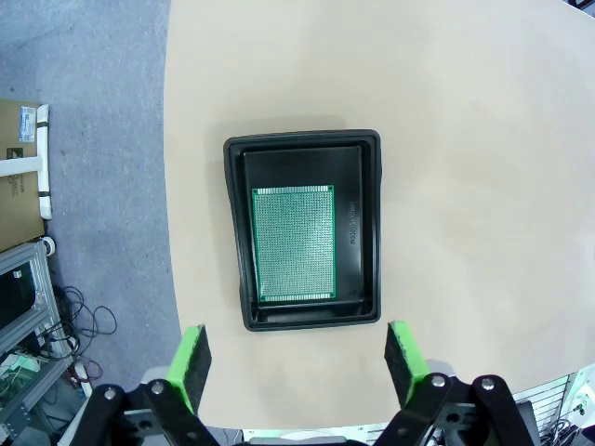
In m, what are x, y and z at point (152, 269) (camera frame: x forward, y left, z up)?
(1.240, 0.584, -0.170)

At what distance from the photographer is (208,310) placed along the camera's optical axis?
0.35 metres

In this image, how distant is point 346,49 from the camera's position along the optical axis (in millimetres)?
294

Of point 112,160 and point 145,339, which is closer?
point 112,160

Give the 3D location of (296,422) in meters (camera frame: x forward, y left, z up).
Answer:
(0.390, 0.003, -0.257)

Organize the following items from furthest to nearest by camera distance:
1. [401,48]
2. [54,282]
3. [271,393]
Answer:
[54,282]
[271,393]
[401,48]

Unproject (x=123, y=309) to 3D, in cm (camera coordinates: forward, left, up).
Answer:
(128.1, 75.8, -35.8)

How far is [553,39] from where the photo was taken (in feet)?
0.95

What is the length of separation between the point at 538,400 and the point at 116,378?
1.72 metres

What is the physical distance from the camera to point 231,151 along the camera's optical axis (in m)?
0.28

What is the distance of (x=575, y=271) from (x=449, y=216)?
9.97 inches

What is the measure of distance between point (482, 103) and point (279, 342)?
1.145 feet

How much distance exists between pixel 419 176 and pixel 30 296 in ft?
4.82

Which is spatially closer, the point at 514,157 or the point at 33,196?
the point at 514,157

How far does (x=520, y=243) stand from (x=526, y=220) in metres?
0.03

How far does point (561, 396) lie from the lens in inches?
23.35

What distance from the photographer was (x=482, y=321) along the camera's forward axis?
0.37 meters

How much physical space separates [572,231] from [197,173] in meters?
0.48

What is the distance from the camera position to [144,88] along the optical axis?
1.08 m

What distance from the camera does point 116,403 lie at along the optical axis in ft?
0.27

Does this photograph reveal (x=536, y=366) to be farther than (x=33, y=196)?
No

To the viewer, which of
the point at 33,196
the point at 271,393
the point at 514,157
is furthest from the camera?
the point at 33,196

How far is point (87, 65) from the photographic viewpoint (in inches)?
40.90
